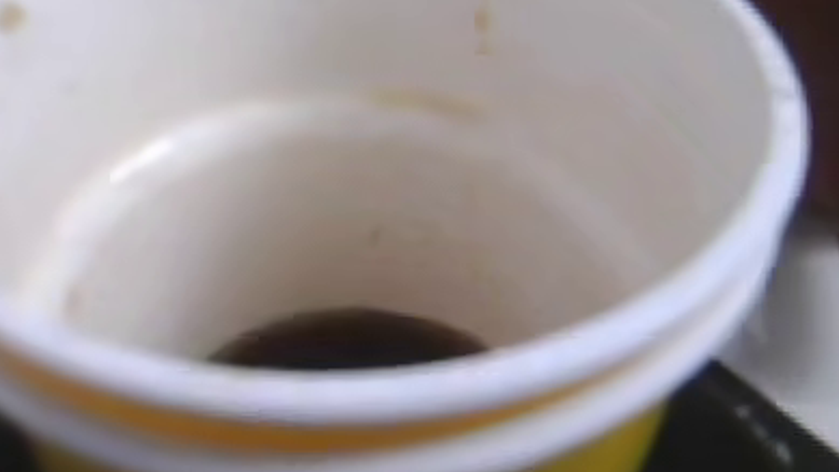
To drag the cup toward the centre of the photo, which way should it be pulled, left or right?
Right
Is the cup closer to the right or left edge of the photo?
Left
